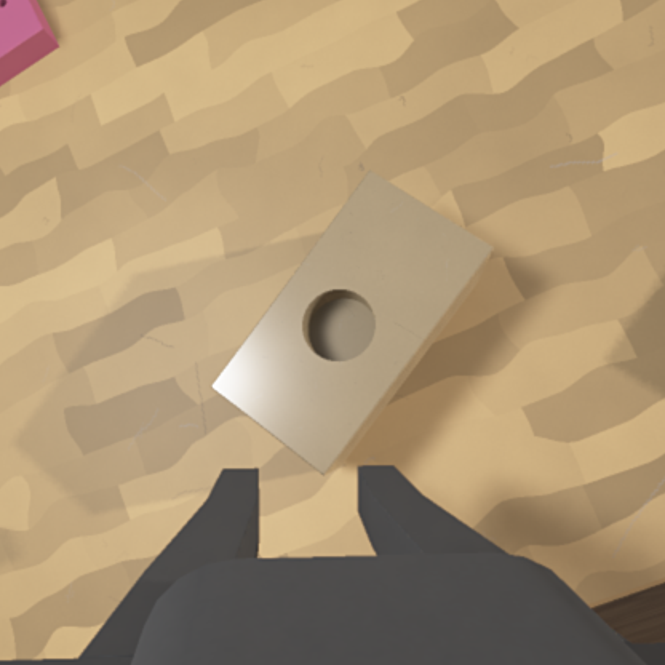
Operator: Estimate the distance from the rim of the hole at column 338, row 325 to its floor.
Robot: Roughly 0.014 meters
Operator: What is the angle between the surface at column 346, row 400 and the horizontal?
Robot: Roughly 0°
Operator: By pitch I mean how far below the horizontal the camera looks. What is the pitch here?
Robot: Roughly 79°
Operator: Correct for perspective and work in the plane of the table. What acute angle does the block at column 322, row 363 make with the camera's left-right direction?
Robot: Roughly 53°
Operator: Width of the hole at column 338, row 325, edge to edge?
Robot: Roughly 0.022 meters
